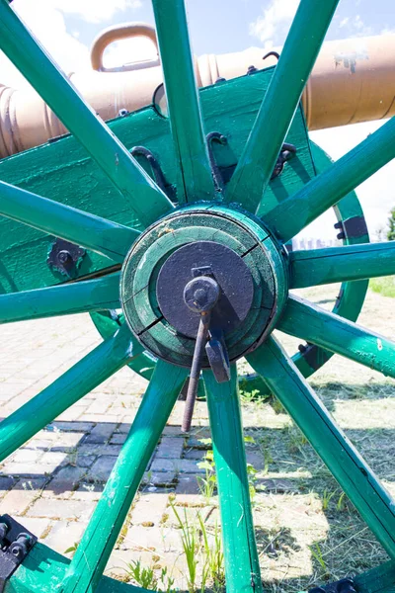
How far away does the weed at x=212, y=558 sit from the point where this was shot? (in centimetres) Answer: The camera is 205.9 centimetres from the weed at x=212, y=558.
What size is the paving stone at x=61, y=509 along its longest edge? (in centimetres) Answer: Estimated 19.5 centimetres.
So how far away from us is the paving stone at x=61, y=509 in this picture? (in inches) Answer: Looks like 96.2 inches.
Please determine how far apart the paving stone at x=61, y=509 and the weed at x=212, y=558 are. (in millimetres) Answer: It's about 593 millimetres.
